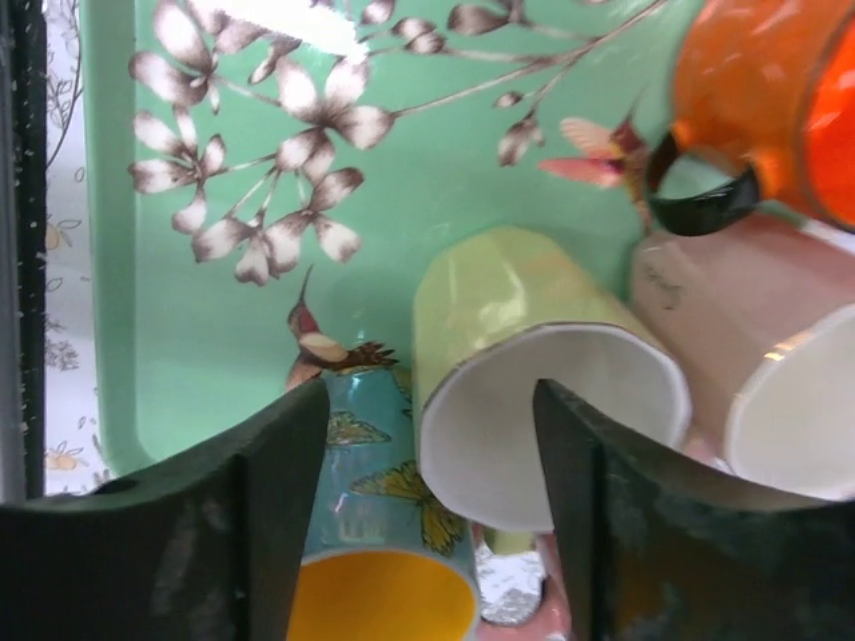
**Suppose the pale yellow-green ceramic mug at (509, 314) leans over sideways onto the black handle at (702, 214). Which side of the pale yellow-green ceramic mug at (509, 314) should be propped, right or left, camera's view?**
Right.

**The green tray at (197, 343) lands on which side, right or left, if the image is flipped side-to-side?**
Right.

**A sideways reach starts at the black handle at (702, 214) and ends at the pale yellow-green ceramic mug at (509, 314). Which image direction is that, right or left?**
Left.

